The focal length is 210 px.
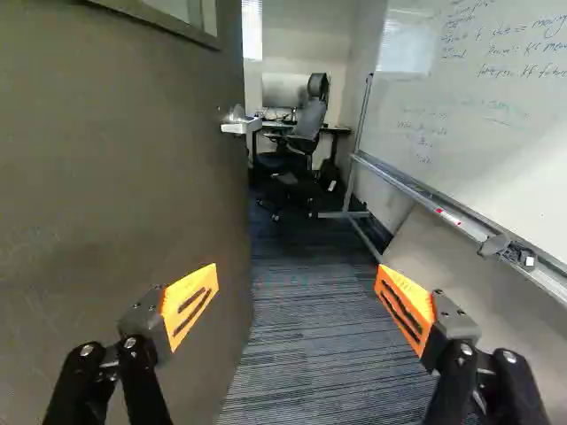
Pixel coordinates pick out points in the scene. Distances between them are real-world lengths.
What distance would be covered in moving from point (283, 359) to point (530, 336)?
3.195ft

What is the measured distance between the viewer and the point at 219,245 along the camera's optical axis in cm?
59.9

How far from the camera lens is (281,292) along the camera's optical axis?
4.371ft

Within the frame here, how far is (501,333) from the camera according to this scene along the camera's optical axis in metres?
0.82

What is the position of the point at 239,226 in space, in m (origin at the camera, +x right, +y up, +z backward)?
(-0.182, -0.018, -0.739)

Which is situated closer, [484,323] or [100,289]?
[100,289]

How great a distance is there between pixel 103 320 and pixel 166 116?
1.039 ft

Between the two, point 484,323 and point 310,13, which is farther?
point 310,13

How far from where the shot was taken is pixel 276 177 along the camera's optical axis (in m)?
1.98

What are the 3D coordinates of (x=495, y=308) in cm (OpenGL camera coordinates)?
(85.2, -36.5, -85.8)

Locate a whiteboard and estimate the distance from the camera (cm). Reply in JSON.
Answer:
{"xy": [496, 115], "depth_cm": 72.2}

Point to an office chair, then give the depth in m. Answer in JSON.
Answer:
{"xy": [306, 128], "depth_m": 1.965}

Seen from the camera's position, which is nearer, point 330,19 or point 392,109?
point 392,109

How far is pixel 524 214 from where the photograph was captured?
659 mm

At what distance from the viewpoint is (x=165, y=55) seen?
1.051 feet

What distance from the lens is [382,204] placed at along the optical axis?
6.431ft

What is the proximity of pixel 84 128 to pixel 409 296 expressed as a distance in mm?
353

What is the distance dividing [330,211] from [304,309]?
1.29 meters

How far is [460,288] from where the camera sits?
1.02m
